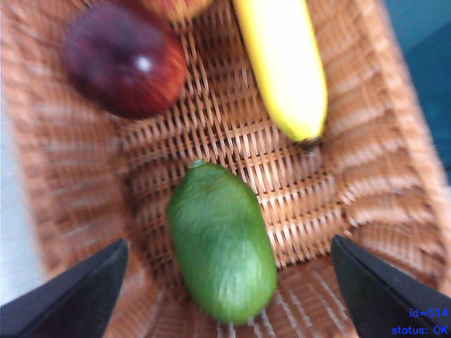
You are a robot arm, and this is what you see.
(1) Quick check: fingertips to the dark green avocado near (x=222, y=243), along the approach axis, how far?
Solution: The dark green avocado near (x=222, y=243) is 2.9 centimetres ahead.
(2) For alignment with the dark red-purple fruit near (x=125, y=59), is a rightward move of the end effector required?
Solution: no
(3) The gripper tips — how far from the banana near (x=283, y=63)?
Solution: The gap is 11.3 centimetres.
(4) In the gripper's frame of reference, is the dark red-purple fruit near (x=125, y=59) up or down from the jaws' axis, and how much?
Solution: Roughly 6.6 centimetres up.
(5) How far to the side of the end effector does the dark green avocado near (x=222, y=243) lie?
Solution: It's 0.5 centimetres to the left.
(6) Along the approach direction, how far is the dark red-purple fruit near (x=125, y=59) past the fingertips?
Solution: About 6.4 centimetres, forward only.
